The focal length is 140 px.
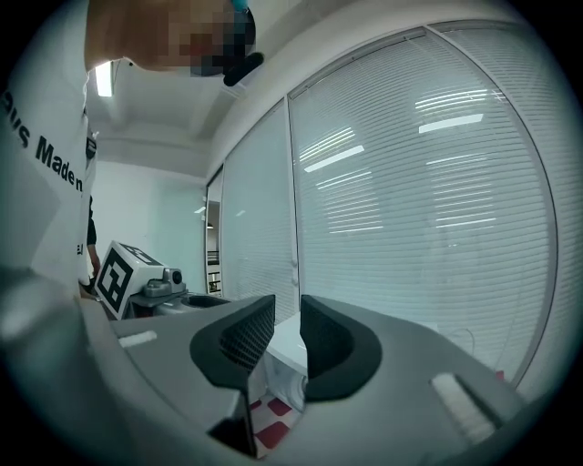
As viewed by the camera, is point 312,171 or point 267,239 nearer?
point 312,171

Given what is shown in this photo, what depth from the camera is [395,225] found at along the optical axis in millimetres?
402

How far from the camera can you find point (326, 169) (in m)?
0.602

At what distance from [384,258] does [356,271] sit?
0.115 metres

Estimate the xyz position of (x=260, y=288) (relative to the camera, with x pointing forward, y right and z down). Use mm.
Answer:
(936, -225, 426)

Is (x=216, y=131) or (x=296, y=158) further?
(x=216, y=131)

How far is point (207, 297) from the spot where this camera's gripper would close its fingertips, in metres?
0.132

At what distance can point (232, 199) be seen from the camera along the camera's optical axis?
1394mm

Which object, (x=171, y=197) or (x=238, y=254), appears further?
(x=171, y=197)

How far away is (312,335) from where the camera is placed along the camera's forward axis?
87 millimetres

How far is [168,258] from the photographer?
1.926m

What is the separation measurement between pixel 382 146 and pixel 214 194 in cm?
271.4

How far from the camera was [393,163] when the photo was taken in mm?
407

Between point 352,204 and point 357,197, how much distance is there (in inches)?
1.29

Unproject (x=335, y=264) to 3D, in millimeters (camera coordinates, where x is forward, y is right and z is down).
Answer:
(544, 183, 142)

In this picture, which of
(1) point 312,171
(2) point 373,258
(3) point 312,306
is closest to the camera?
(3) point 312,306

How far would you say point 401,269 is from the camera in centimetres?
37.8

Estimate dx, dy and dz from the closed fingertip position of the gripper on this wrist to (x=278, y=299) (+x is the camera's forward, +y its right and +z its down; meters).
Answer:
(0.674, -0.072, 0.372)

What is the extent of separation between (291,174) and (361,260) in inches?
22.76

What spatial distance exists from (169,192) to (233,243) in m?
2.007

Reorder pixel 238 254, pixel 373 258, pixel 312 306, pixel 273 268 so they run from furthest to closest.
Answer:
pixel 238 254 > pixel 273 268 > pixel 373 258 > pixel 312 306

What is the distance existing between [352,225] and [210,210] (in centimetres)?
270.7

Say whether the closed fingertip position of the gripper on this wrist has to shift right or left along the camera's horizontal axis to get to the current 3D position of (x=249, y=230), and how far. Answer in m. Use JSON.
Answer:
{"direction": "left", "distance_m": 0.333}

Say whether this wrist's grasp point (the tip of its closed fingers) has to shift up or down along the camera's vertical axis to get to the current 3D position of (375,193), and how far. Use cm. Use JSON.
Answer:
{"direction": "up", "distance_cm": 18.9}

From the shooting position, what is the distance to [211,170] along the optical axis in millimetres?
2252

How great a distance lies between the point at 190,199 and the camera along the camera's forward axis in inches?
90.42

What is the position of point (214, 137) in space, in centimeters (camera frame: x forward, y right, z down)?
(247.5, -169.5, -204.2)
